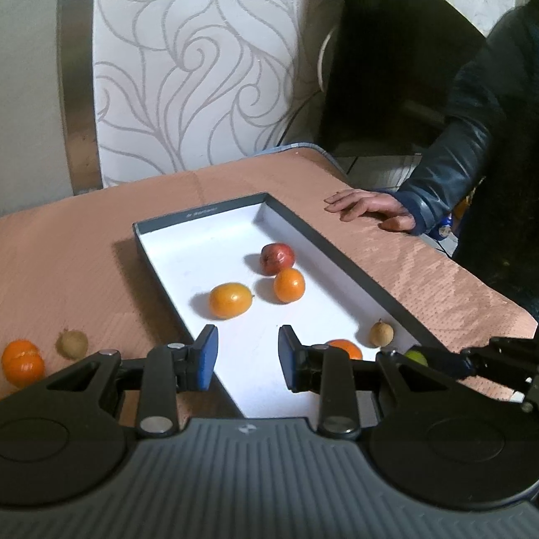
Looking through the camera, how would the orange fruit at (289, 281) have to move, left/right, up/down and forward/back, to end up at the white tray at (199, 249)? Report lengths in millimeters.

Left 93 mm, then up 32 mm, then forward 63 mm.

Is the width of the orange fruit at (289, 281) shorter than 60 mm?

Yes.

